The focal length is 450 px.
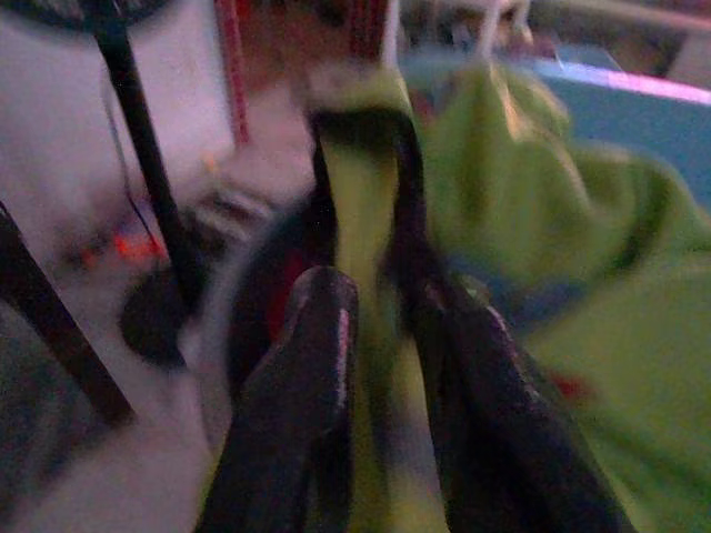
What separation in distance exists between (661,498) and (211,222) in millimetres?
918

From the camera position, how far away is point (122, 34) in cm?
51.5

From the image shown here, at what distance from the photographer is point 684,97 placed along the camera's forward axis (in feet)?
1.083

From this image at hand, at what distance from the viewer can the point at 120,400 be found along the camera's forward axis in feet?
2.509

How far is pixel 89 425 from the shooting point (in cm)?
79.3

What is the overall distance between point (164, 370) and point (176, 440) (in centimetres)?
15.0

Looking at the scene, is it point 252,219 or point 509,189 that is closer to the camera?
point 509,189

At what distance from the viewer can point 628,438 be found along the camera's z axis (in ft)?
0.372

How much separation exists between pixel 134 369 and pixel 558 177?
90.2 cm

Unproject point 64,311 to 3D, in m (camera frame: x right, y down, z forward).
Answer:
(-0.395, 0.060, 0.606)

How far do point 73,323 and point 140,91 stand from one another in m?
0.347

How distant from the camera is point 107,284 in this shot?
1.001 m

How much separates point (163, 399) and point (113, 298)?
0.925ft

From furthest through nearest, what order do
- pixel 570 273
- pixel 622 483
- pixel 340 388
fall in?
pixel 570 273 → pixel 622 483 → pixel 340 388

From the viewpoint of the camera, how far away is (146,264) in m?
1.048

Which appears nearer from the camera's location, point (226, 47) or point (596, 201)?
point (596, 201)

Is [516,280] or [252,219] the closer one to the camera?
[516,280]

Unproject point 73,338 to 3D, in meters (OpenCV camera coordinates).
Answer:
(-0.399, 0.100, 0.631)

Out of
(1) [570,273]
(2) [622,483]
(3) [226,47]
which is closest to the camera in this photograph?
(2) [622,483]

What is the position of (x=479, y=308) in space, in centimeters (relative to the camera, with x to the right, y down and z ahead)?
(2.1, 0.7, 7.8)

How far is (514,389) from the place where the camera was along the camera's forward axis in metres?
0.061

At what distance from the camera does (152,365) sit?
88.2 cm
